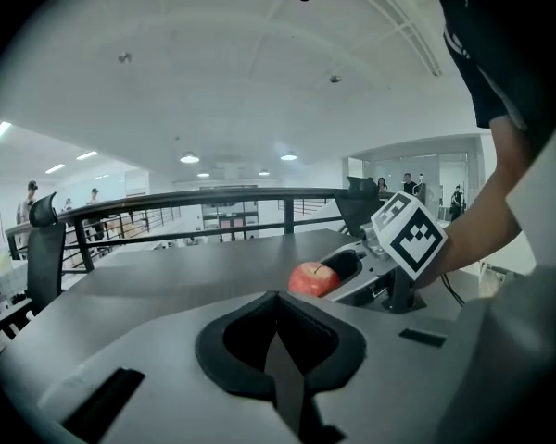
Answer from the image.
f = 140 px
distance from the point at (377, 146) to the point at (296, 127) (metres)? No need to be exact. 2.6 m.
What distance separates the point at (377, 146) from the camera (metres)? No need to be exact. 2.9 m.
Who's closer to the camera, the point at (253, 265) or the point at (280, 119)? The point at (253, 265).
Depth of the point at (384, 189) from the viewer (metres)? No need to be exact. 3.6 m.
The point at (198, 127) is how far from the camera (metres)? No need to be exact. 3.5 m.
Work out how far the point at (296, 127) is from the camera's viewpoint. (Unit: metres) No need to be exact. 4.1 m.
